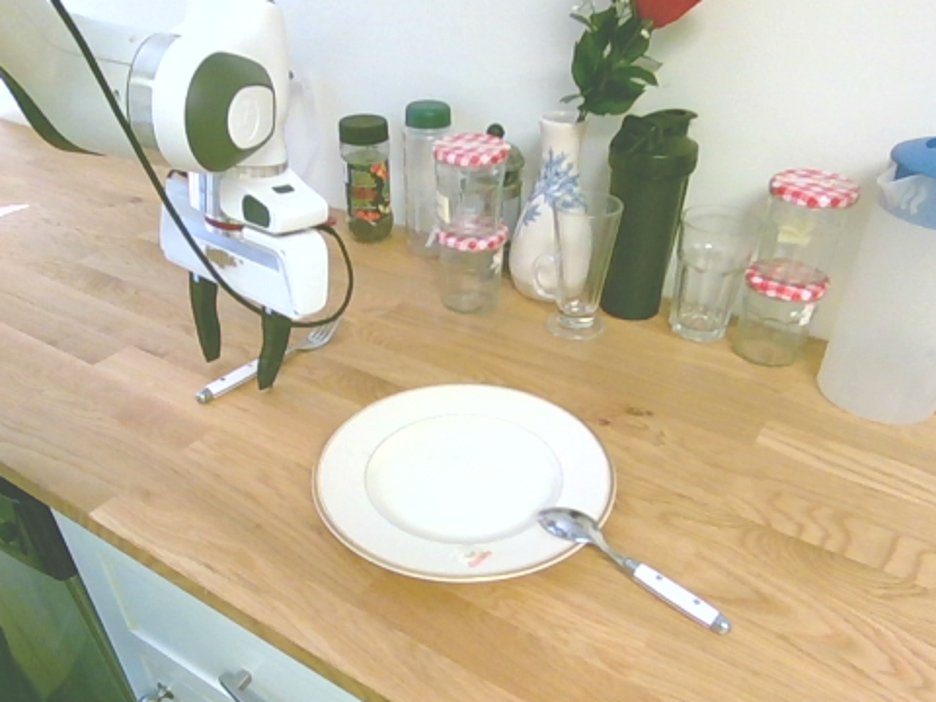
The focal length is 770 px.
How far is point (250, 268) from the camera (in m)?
0.71
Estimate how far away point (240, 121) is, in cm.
57.6
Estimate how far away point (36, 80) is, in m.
0.55
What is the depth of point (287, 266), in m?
0.67
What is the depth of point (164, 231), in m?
0.76
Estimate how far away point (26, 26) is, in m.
0.52
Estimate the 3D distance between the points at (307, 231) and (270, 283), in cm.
5.8
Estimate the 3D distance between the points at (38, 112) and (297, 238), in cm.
21.0
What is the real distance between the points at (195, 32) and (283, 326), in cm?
26.0
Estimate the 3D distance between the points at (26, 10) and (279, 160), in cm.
21.4
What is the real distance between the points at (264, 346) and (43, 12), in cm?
31.2
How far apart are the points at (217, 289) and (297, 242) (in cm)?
15.7
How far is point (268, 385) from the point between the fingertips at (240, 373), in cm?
4.9
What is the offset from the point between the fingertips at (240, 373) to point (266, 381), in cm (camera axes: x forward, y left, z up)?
-3.7, -3.5, -1.1
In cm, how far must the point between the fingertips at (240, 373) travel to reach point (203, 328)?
5.8
